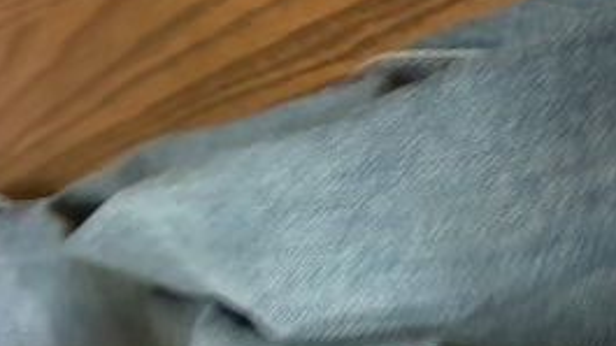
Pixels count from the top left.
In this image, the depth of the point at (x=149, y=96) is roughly 26.4 cm.
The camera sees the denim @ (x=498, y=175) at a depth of 11.2 cm.
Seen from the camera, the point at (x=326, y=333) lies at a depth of 14.3 cm.
